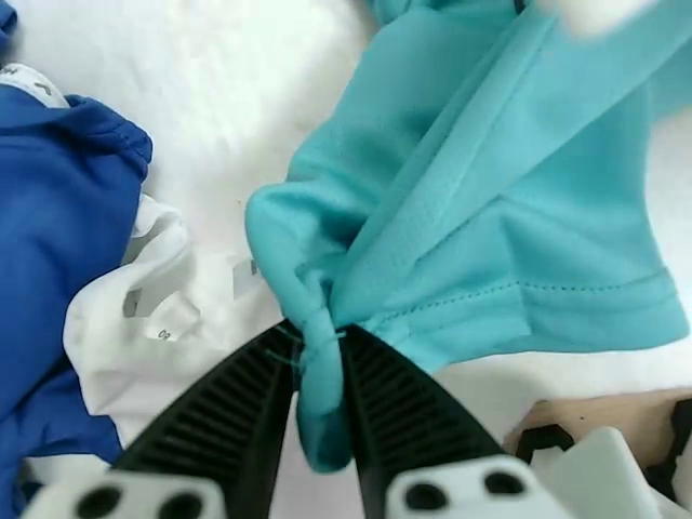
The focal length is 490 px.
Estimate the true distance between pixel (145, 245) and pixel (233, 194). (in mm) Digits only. 38
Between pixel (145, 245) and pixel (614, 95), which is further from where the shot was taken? pixel (145, 245)
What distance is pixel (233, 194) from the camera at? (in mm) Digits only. 192
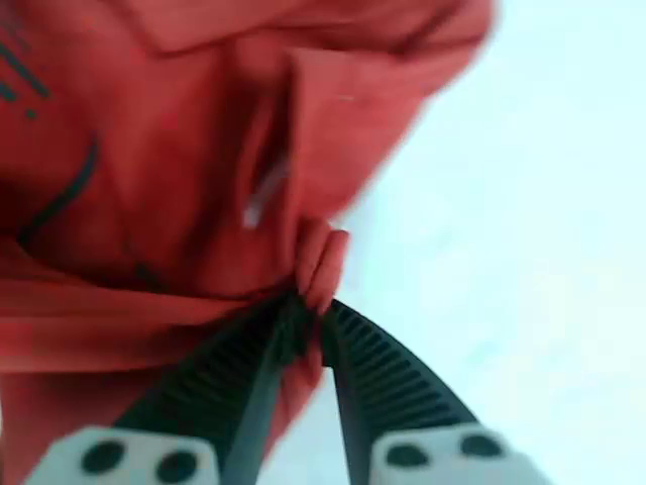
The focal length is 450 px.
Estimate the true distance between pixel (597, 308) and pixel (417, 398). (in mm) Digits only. 81
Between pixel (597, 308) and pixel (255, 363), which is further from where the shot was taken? pixel (597, 308)
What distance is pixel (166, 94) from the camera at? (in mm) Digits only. 127
